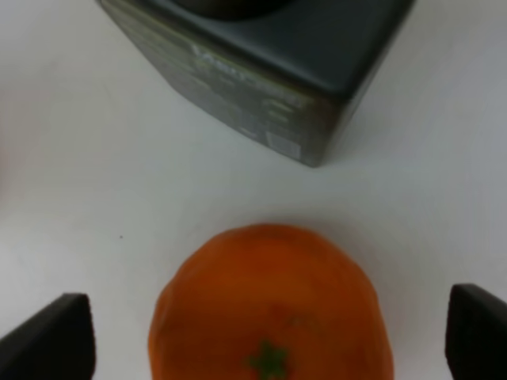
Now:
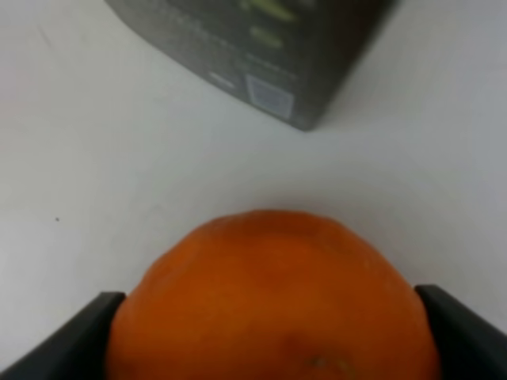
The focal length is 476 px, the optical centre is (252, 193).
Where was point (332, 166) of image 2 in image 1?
[335, 193]
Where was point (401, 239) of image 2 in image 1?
[392, 252]
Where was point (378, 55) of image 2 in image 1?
[370, 104]
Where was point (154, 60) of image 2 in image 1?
[192, 112]
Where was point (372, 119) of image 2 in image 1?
[367, 155]
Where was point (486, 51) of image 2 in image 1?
[458, 99]
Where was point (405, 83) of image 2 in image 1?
[393, 126]
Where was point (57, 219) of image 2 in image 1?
[116, 238]
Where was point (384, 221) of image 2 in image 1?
[378, 237]
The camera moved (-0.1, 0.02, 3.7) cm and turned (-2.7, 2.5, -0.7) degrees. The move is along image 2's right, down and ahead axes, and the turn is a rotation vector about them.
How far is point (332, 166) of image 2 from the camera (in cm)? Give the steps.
Match in image 1: (335, 193)
Lens distortion: small
Corrected for the turn = (335, 193) rotated by (2.7, -2.5, 0.7) degrees = (314, 172)
Parallax in x = 314 − 332 = -18 px
Pixels from centre = 314 − 252 = 62 px
Depth = (focal length × move right − pixels from centre × move ahead) / parallax = (476 × (-0.1) − 62 × 3.7) / (-18) = (-47.6 − 229.4) / (-18) = -277 / (-18) = 15.4 cm
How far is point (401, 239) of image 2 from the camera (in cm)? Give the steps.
Match in image 1: (392, 252)
Lens distortion: small
Corrected for the turn = (392, 252) rotated by (2.7, -2.5, 0.7) degrees = (369, 230)
Parallax in x = 369 − 401 = -32 px
Pixels from centre = 369 − 252 = 117 px
Depth = (focal length × move right − pixels from centre × move ahead) / parallax = (476 × (-0.1) − 117 × 3.7) / (-32) = (-47.6 − 432.9) / (-32) = -480.5 / (-32) = 15.0 cm
